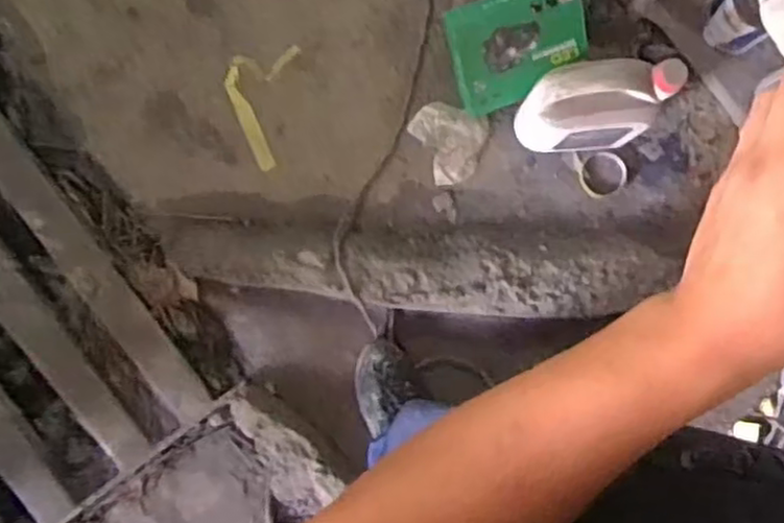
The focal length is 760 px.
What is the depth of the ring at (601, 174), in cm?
135.5
